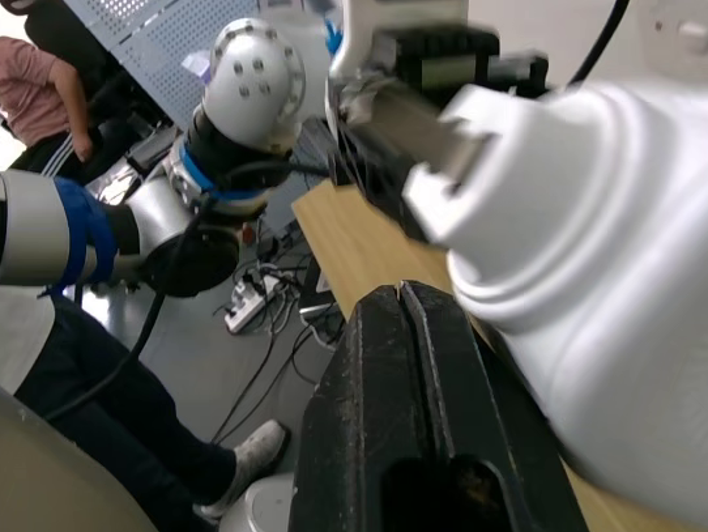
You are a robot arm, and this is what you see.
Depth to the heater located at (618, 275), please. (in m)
0.061
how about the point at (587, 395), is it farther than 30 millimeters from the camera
yep
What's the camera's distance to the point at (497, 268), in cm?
6.9
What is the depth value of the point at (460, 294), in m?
0.075
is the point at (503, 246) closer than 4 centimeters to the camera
nope
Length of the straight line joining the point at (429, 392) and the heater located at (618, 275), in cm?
2.7
